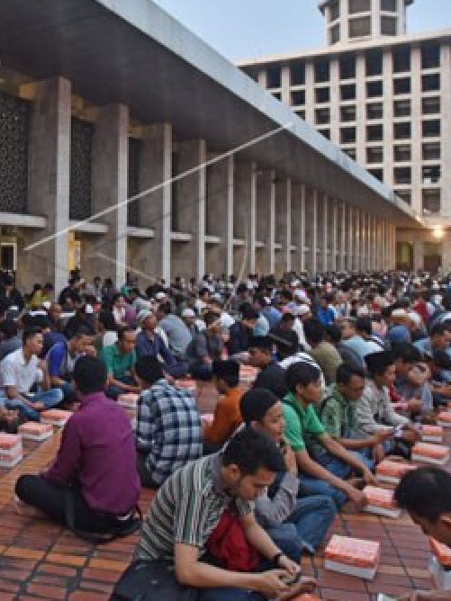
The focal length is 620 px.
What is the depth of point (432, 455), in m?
5.27
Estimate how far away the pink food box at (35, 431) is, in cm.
568.0
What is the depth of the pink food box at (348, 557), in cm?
333.0
